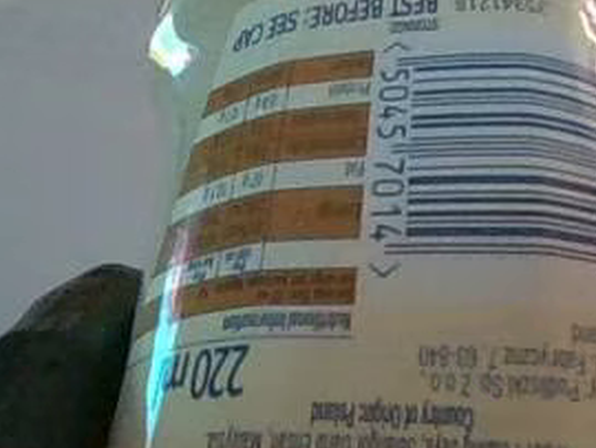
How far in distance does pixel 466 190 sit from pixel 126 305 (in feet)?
0.10

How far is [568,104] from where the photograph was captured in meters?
0.07

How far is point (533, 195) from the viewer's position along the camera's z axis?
6.5 cm

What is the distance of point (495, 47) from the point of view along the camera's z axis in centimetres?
7.2

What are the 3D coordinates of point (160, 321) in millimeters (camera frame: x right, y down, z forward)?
(-11, 8, 70)

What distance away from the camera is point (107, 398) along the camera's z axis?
6.8 centimetres

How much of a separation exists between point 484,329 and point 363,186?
0.01m

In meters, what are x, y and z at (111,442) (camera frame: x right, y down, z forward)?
(-0.014, 0.017, 0.068)

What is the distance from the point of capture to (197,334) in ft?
0.22

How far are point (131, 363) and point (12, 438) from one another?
1.2cm

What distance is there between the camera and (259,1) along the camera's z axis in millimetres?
86

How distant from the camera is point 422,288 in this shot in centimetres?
6.2

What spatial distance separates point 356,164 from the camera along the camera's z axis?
2.67 inches

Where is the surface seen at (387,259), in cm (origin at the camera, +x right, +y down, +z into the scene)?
(0.6, 0.3, 6.4)

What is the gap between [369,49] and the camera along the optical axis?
0.07 m
